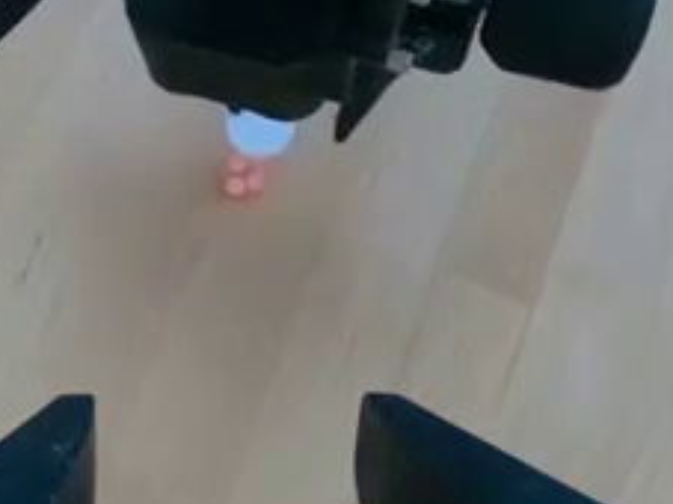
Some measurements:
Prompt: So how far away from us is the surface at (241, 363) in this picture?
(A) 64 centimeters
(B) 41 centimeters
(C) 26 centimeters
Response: (B) 41 centimeters

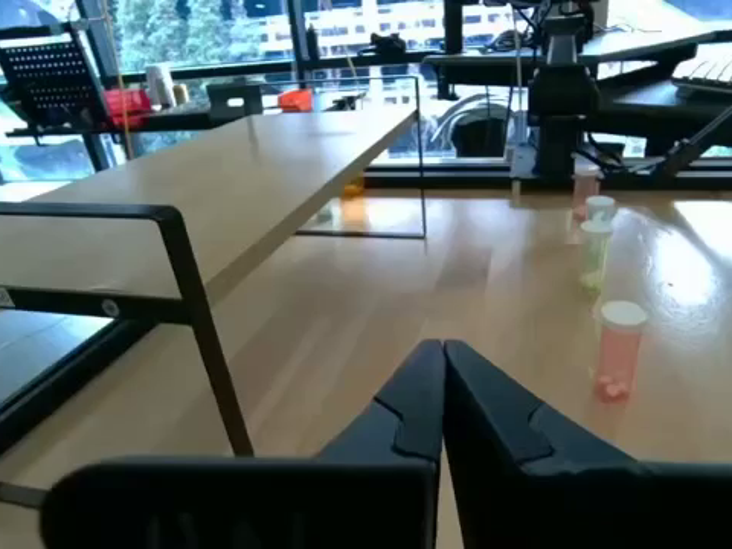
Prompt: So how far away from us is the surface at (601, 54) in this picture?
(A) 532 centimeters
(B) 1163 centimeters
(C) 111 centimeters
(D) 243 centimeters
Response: (C) 111 centimeters

